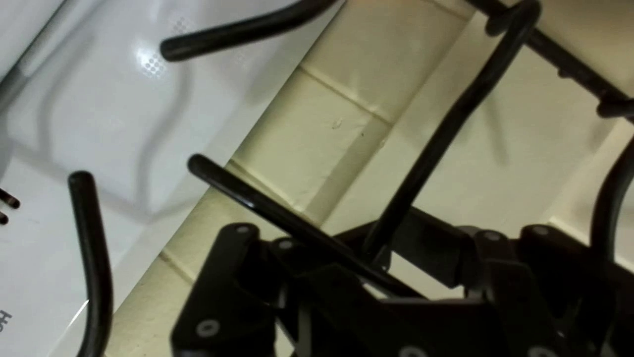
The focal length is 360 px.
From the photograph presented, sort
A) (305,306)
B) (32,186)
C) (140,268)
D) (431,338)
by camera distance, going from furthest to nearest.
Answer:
(140,268), (32,186), (305,306), (431,338)

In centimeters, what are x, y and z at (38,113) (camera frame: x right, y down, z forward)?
(-16.0, -3.8, 20.8)

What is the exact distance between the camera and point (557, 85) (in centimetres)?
20.5

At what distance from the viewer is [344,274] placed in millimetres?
99

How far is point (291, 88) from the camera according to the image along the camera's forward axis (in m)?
0.252

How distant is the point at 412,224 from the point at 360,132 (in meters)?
0.109

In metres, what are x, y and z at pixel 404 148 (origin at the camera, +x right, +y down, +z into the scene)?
(0.052, -0.019, 0.221)

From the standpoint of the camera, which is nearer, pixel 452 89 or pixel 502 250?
pixel 502 250

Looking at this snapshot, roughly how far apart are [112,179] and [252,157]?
0.086 metres

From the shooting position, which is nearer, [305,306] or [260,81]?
[305,306]

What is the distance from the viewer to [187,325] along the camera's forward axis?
0.083 m

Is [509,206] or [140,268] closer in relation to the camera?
[509,206]

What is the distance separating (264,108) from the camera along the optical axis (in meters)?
0.243

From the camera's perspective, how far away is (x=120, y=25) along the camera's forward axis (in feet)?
0.705

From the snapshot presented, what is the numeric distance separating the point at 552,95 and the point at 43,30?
29.1 cm

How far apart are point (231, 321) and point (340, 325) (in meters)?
0.026

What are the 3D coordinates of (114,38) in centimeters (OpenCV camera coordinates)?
(-12.1, -8.3, 21.4)

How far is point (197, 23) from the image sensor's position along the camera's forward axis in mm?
215

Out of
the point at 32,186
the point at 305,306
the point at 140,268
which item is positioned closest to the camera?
the point at 305,306

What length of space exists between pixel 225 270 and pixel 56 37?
0.198 meters

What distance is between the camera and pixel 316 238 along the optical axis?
0.393ft

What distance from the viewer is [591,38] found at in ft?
0.669

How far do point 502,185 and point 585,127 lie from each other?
0.054 m
